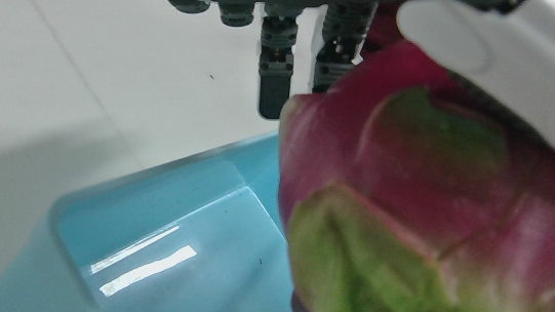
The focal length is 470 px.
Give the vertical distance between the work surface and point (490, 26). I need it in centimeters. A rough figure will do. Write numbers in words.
twenty-four centimetres

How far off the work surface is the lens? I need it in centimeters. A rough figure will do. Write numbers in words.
twenty-three centimetres

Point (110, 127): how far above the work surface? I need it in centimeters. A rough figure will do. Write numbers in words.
zero centimetres

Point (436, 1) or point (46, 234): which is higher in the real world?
point (436, 1)

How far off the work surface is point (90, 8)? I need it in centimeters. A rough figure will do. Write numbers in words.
zero centimetres

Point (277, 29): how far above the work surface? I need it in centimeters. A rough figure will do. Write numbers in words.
eighteen centimetres

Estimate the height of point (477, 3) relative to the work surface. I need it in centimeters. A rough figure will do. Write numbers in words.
twenty-four centimetres

